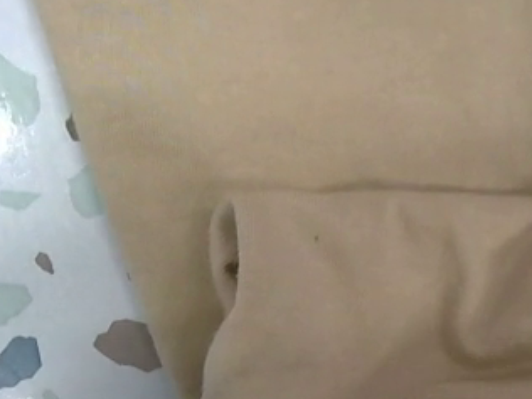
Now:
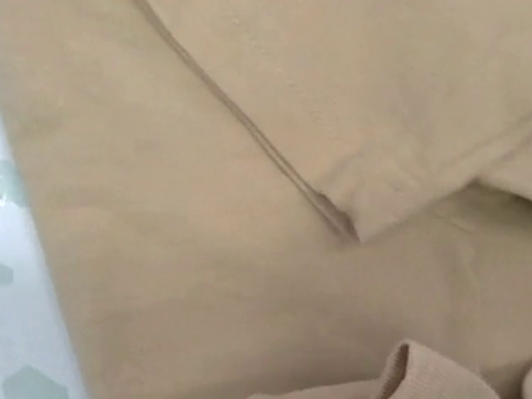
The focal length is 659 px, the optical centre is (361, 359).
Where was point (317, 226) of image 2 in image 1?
out of view
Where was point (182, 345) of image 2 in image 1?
[181, 11]
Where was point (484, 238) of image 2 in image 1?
out of view
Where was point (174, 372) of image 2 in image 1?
[172, 48]
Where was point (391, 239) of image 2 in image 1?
out of view
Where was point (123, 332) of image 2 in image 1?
out of view
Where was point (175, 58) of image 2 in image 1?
out of view
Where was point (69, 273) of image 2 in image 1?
out of view
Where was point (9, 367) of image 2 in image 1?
out of view
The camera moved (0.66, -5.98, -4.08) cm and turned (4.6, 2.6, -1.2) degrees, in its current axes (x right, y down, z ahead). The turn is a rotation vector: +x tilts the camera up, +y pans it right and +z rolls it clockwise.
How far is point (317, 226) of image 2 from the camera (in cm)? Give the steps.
In image 1: out of view, so can't triangulate
Depth by eye ≈ 18.8 cm
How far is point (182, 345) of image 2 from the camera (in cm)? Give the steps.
In image 1: (181, 11)
Lens distortion: small
Without the rotation = (181, 11) rotated by (-4.6, -2.6, 1.2) degrees = (163, 68)
Disparity in y = 68 − 345 = -277 px
Pixels from centre = 68 − 359 = -291 px
Depth = (focal length × move down − pixels from centre × move ahead) ÷ disparity = (659 × (-5.98) − (-291) × (-4.08)) ÷ (-277) = (-3940.82 − 1187.28) ÷ (-277) = -5128.1 ÷ (-277) = 18.5 cm
